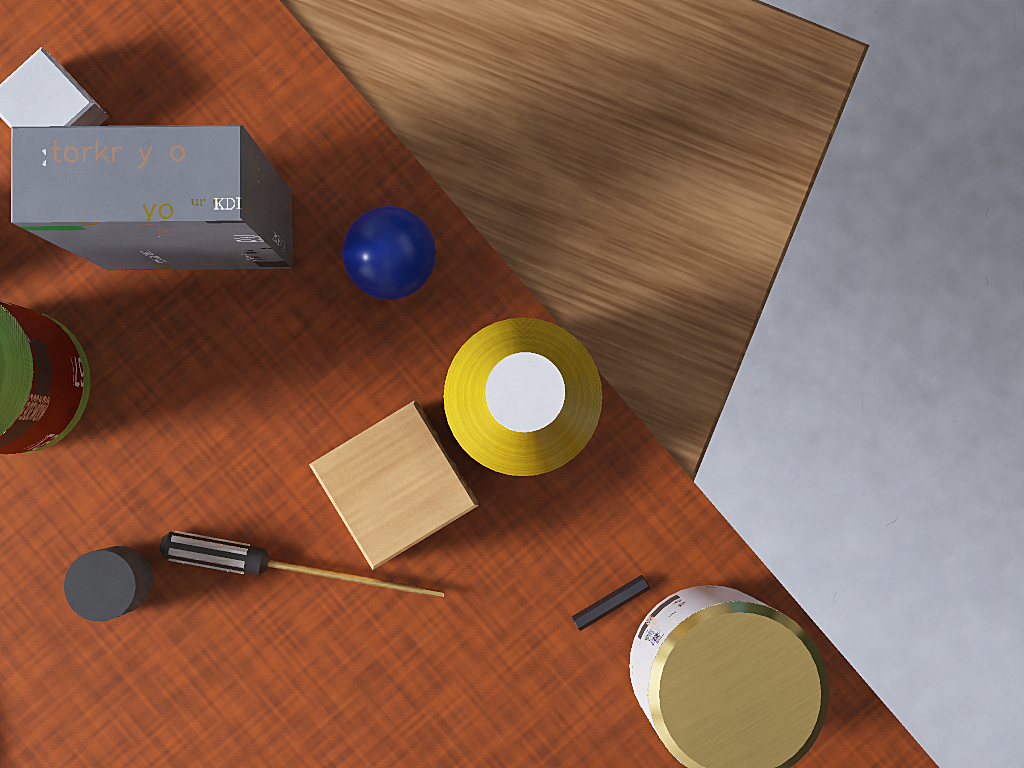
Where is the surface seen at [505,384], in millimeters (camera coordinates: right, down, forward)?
(-2, 0, 699)

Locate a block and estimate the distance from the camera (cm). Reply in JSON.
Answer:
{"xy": [394, 484], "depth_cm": 81.2}

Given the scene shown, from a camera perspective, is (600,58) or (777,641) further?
(600,58)

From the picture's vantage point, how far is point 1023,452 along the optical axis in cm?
175.9

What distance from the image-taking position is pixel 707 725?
0.75 metres

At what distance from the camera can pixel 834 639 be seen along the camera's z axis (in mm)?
1750

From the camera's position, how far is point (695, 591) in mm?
836

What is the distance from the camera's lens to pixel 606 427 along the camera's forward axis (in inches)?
34.18

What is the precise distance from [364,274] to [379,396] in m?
0.07

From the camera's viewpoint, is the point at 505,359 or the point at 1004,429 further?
the point at 1004,429

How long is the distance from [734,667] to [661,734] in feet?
0.13

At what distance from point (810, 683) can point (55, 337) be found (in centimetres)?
35.8

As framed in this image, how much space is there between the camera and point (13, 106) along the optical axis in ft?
2.74

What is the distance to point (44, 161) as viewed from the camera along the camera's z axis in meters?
0.69

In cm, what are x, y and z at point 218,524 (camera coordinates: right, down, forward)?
(-13.7, 6.5, 86.4)

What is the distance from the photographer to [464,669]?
863 millimetres

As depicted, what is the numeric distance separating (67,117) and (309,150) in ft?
0.37

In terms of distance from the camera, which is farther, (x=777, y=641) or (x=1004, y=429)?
(x=1004, y=429)
